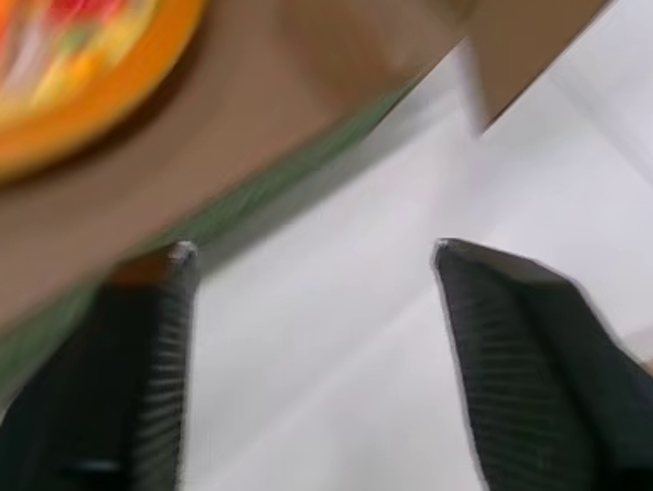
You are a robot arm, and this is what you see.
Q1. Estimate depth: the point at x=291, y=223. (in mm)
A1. approximately 241 mm

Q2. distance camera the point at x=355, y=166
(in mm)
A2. approximately 255 mm

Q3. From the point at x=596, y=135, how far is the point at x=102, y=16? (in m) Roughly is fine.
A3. approximately 0.22 m

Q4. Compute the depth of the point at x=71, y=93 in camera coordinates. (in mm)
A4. approximately 184 mm

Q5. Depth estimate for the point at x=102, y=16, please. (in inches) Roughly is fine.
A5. approximately 8 in

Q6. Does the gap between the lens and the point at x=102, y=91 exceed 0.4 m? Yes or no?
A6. no

